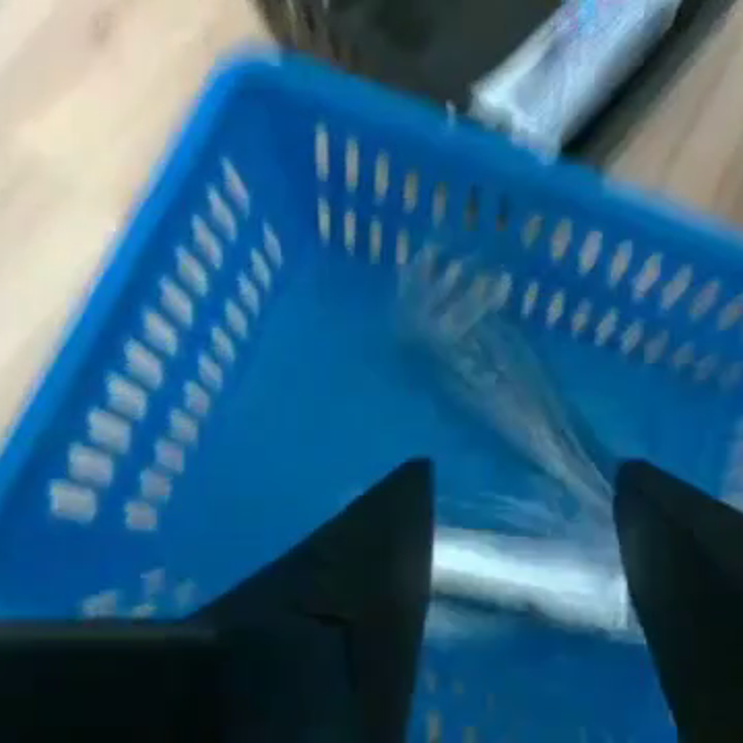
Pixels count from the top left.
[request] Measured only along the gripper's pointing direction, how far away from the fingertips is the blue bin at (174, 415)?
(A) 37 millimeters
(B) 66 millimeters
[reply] (A) 37 millimeters
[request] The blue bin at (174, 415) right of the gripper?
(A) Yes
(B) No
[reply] (B) No
